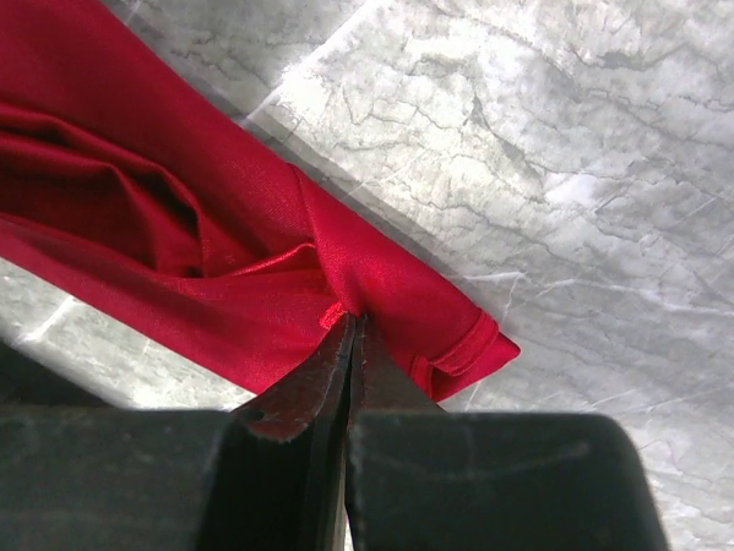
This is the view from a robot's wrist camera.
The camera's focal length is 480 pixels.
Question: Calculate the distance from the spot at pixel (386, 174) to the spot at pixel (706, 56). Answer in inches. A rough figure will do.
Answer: around 3 in

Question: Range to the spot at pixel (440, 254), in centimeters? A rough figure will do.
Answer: around 15 cm

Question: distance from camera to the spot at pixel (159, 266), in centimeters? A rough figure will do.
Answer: around 15 cm

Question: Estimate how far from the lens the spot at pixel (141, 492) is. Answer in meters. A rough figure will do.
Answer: around 0.03 m

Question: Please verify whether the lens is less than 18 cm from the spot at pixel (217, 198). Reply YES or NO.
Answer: YES

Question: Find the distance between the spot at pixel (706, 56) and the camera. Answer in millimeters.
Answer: around 105 mm

